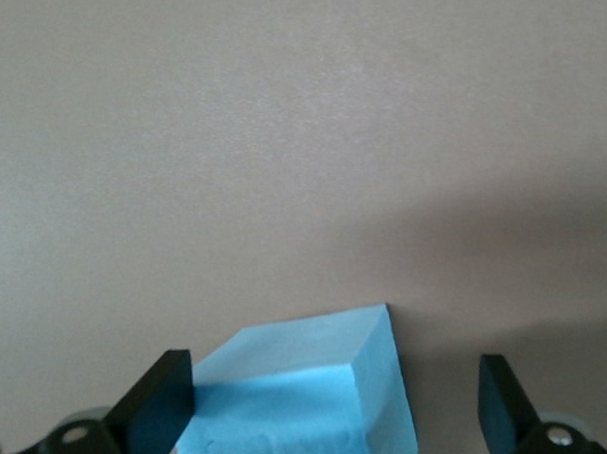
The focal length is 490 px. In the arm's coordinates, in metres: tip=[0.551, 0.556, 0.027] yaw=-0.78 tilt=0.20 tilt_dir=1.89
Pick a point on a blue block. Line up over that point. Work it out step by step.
Blue block: pixel (301, 399)
Where the gripper would land: (341, 364)
Offset right in the picture ≈ -0.004 m
Offset up in the picture ≈ 0.002 m
Picture right, in the arm's axes = (cos(yaw), sin(yaw)) = (cos(-0.78), sin(-0.78)) = (0.711, -0.703)
Picture up, in the arm's axes = (-sin(yaw), cos(yaw)) = (0.703, 0.711)
Move = offset right × picture right + offset up × picture up = -0.004 × (0.711, -0.703) + 0.002 × (0.703, 0.711) = (-0.001, 0.004) m
Goal = tip + move = (0.551, 0.556) + (-0.001, 0.004) = (0.550, 0.560) m
Distance to move = √((-0.001)² + 0.004²) = 0.004 m
Already lined up (within 0.02 m)? 0.004 < 0.02, so yes
